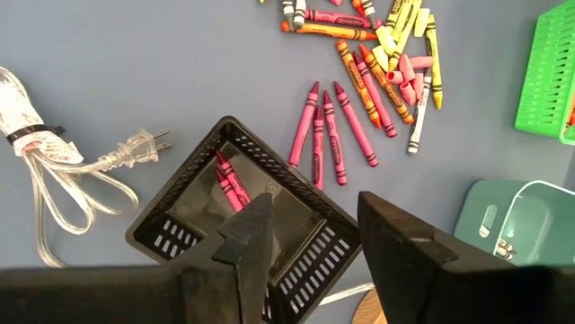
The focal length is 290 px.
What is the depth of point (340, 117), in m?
0.281
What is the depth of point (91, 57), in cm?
22.5
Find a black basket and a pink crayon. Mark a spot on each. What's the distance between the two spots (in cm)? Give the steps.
Black basket: at (316, 233), depth ≈ 28.3 cm
Pink crayon: at (340, 93), depth ≈ 27.3 cm
Gap in the image plane ≈ 13.5 cm
Depth gap = 28.3 - 27.3 = 1.0 cm
Total distance = √(gap in the image plane² + depth gap²) = √(13.5² + 1.0²) = 13.5 cm
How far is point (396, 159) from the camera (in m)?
0.302
